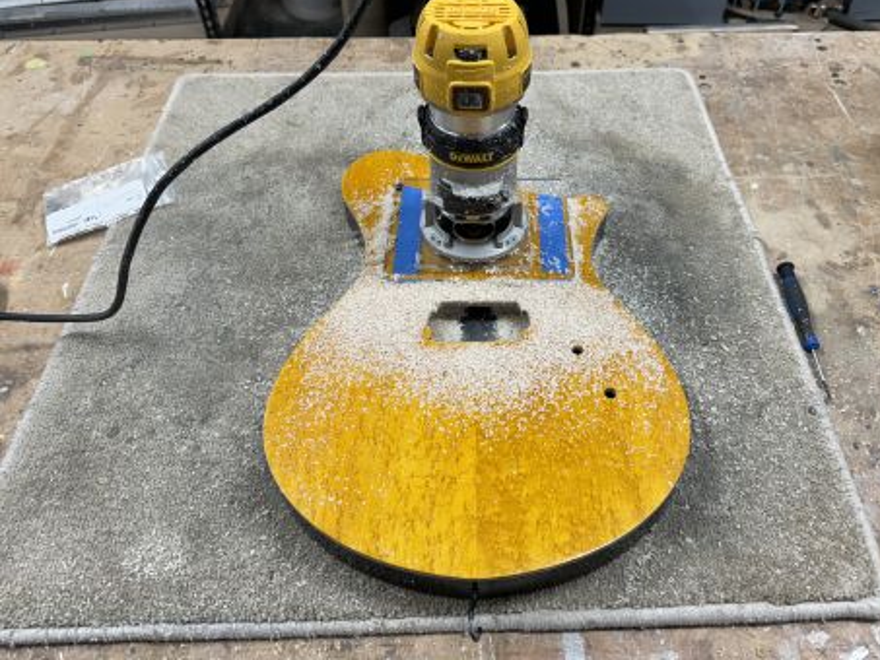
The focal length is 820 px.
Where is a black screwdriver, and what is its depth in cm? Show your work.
Position in the image: (801, 315)
Opposite edges: (783, 263), (828, 396)
Size in pixels = √((828 − 783)² + (396 − 263)²) = 140 px
True size ≈ 13.2 cm
Distance from the camera = focal length × true size / size in pixels = 820 × 13.2 / 140 = 77.3 cm
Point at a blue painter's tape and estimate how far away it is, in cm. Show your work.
Position in the image: (408, 231)
Opposite edges: (405, 272), (412, 189)
Size in pixels = √((412 − 405)² + (272 − 189)²) = 83 px
True size ≈ 7.9 cm
Distance from the camera = focal length × true size / size in pixels = 820 × 7.9 / 83 = 78.0 cm
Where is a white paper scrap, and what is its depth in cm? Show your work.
Position in the image: (96, 212)
Opposite edges: (47, 233), (144, 191)
Size in pixels = √((144 − 47)² + (233 − 191)²) = 106 px
True size ≈ 11.1 cm
Distance from the camera = focal length × true size / size in pixels = 820 × 11.1 / 106 = 85.9 cm
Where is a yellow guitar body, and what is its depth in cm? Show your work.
Position in the image: (474, 412)
Opposite edges: (300, 346), (673, 486)
Size in pixels = √((673 − 300)² + (486 − 346)²) = 398 px
True size ≈ 30.6 cm
Distance from the camera = focal length × true size / size in pixels = 820 × 30.6 / 398 = 63.0 cm
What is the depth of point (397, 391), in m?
0.649
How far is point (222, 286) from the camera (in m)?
0.792
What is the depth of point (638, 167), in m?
0.927
